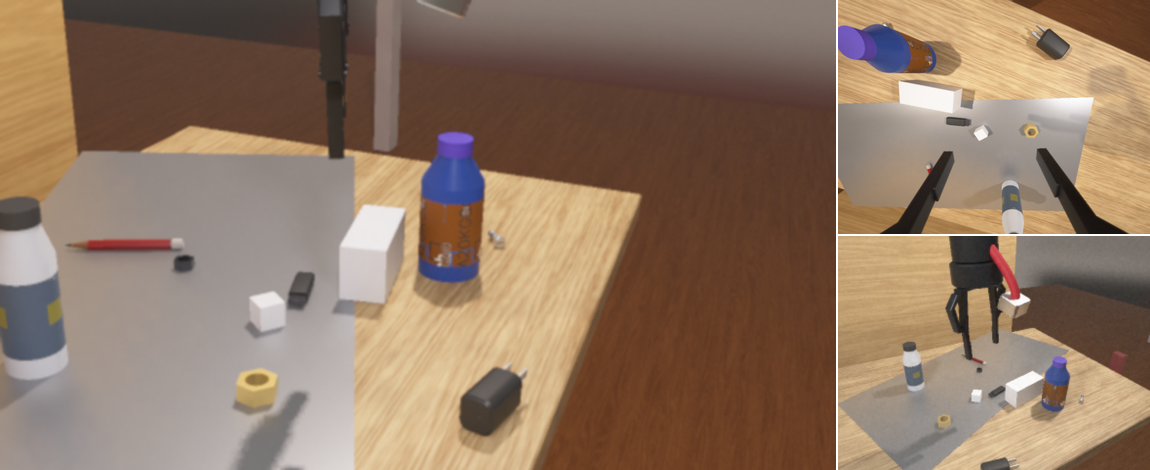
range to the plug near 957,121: 26.9 centimetres
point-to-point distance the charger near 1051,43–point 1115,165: 31.3 centimetres
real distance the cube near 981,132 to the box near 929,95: 11.7 centimetres
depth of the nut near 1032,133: 27.3 centimetres
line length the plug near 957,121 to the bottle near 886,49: 15.7 centimetres
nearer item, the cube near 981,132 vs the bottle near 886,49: The bottle
